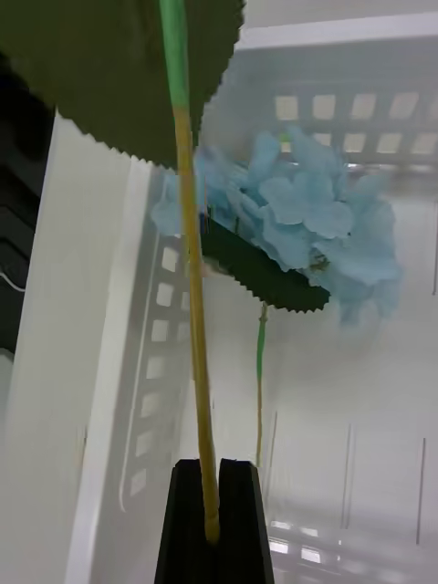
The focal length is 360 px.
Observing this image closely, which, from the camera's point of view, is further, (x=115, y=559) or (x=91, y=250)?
(x=91, y=250)

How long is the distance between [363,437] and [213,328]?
5.61 inches

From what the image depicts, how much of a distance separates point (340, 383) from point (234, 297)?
0.108 metres

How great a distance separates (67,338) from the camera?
1.133ft

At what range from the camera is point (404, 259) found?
0.276 m

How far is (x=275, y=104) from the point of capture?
0.238 metres

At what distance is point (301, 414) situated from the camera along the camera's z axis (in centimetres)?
28.0

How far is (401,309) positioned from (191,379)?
17.6 cm

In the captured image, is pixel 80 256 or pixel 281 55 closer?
pixel 281 55

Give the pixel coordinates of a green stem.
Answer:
(195, 275)

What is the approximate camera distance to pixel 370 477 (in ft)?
0.862

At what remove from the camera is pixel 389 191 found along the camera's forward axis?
11.20 inches

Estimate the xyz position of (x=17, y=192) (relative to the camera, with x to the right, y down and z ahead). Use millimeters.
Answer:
(-218, -110, 388)

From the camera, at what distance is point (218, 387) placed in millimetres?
296

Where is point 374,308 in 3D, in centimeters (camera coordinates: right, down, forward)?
(12.2, 1.3, 27.8)

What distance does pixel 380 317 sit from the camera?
0.900 feet

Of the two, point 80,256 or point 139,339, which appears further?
point 80,256

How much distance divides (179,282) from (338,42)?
0.591 ft
